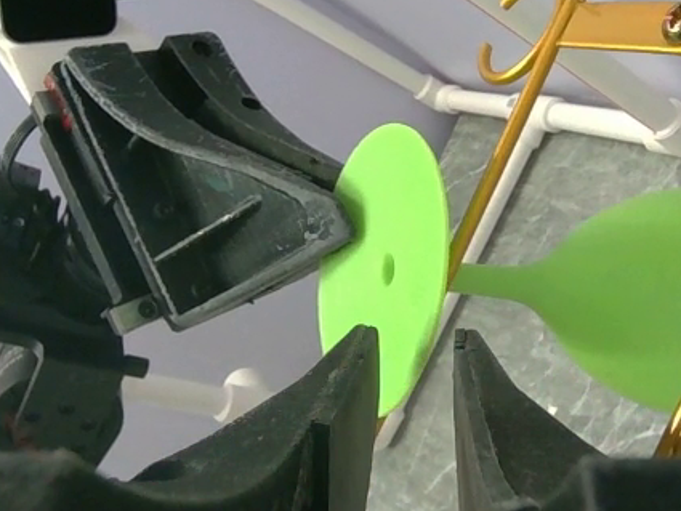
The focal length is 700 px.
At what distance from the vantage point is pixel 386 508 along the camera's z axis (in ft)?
2.249

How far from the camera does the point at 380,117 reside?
83.4cm

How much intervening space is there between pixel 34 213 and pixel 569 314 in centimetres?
23.4

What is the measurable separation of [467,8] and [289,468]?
1.893ft

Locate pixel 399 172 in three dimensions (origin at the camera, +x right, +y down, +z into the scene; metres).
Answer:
(0.016, -0.022, 0.181)

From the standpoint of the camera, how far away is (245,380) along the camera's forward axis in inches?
25.81

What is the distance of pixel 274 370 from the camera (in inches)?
33.48

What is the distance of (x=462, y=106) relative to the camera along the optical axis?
0.790 m

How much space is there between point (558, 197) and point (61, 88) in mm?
483

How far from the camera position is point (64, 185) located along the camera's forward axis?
0.841 ft

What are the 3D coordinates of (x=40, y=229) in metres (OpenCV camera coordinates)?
(-0.127, -0.011, 0.319)

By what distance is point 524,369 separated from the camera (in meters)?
0.594

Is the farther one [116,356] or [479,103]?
[479,103]

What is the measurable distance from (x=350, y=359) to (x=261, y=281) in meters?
0.112

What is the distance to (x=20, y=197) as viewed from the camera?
314 millimetres

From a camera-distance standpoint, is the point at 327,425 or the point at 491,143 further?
the point at 491,143

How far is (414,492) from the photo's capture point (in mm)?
660

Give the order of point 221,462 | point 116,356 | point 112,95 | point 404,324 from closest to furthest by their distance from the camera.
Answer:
1. point 221,462
2. point 404,324
3. point 112,95
4. point 116,356

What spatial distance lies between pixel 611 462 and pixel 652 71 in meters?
0.511

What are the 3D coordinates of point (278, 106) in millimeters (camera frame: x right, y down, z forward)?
(-66, -165, 784)

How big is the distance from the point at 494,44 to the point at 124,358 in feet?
1.475

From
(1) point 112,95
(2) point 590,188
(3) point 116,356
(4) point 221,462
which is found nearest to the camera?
(4) point 221,462
